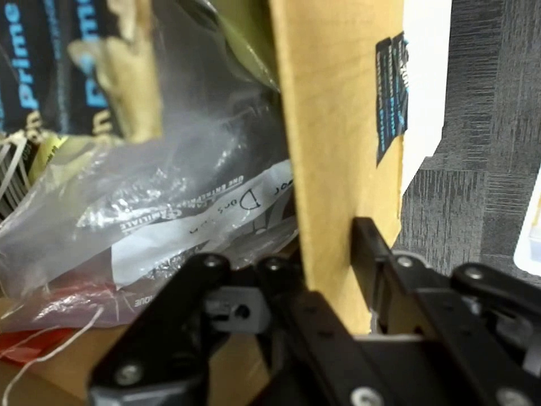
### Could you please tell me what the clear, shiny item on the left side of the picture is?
It is a clear plastic bag with a white label strip on it.

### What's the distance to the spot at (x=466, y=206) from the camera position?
47.6 inches

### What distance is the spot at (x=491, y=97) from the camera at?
42.6 inches

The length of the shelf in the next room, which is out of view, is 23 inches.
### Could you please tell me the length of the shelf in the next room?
23 inches

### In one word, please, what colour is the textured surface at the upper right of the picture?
Grey

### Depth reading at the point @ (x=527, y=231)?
42.0 inches

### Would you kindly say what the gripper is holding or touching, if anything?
The gripper's jaws are on either side of a cardboard flap or wall.

